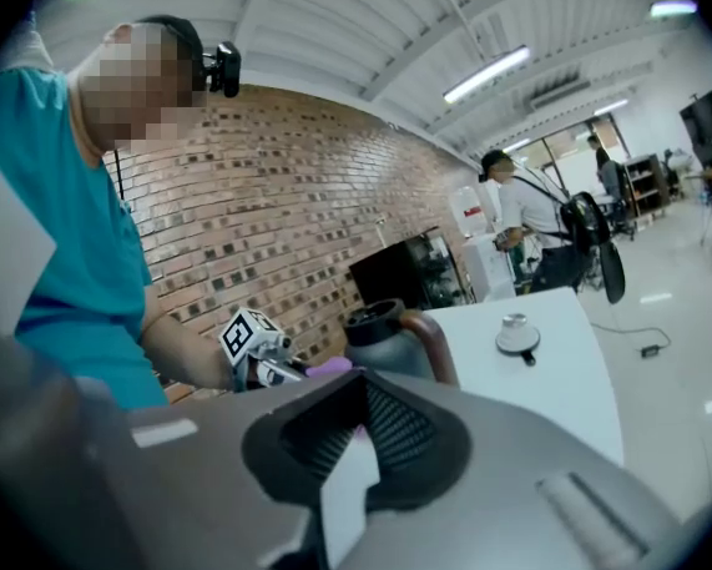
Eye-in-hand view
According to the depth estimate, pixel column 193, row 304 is fifty-nine centimetres from the camera.
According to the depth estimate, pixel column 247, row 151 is seventy-eight centimetres from the camera.
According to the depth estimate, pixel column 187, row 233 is sixty centimetres from the camera.
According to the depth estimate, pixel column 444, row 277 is eighty-five centimetres from the camera.
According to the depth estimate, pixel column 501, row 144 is three hundred seventy-five centimetres from the camera.
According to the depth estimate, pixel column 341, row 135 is one hundred twenty-three centimetres from the camera.
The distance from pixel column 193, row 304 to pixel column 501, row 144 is seven hundred two centimetres.
